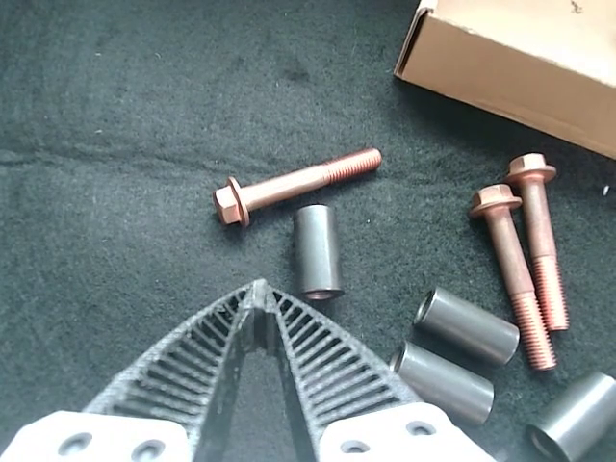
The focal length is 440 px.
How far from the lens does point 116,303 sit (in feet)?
0.56

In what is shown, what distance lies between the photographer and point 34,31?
20.2 cm

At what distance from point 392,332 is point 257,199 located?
0.255 ft

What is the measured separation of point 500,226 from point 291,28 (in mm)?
141

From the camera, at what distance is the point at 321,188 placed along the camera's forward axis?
0.20 m

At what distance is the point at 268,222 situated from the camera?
0.19m

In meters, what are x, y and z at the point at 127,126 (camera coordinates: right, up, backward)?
(-0.076, 0.043, -0.195)

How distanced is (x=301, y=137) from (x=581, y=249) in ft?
0.46

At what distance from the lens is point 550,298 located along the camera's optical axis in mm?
184

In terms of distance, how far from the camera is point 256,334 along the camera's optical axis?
123mm

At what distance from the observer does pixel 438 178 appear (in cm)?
20.6

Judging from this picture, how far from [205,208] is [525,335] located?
144 millimetres

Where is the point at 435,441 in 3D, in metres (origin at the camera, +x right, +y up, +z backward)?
(0.022, -0.036, -0.073)

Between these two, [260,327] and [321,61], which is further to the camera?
[321,61]

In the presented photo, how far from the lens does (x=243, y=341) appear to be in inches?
4.58

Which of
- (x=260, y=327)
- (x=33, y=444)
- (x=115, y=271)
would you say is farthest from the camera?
(x=115, y=271)

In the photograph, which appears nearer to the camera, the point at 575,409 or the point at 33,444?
the point at 33,444

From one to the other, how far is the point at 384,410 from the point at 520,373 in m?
0.13

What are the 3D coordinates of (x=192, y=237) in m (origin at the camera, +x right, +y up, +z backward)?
(-0.044, -0.006, -0.182)

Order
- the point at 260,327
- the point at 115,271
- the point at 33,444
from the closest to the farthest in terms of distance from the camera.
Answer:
1. the point at 33,444
2. the point at 260,327
3. the point at 115,271

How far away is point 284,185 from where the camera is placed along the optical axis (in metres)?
0.18

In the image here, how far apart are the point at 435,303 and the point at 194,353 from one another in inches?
3.98

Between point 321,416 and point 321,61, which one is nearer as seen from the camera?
point 321,416
